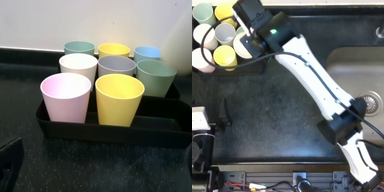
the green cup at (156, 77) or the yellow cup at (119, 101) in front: the yellow cup
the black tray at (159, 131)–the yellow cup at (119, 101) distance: 3.2 in
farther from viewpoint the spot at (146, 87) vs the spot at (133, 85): the spot at (146, 87)
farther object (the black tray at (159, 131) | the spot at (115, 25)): the spot at (115, 25)
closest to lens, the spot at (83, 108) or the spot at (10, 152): the spot at (10, 152)
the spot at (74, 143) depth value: 11.3 in
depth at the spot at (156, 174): 9.8 in
